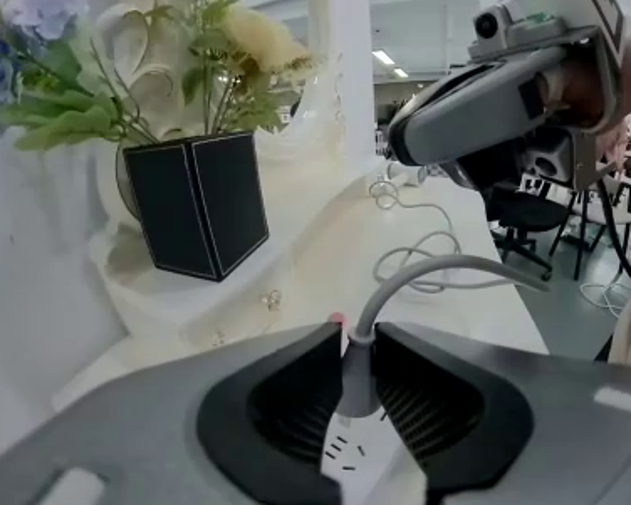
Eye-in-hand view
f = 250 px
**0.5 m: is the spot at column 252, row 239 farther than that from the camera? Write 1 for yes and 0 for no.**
0

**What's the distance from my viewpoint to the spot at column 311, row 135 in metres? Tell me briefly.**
It's roughly 0.565 m from the lens.

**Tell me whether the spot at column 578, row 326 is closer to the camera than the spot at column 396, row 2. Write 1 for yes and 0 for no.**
1

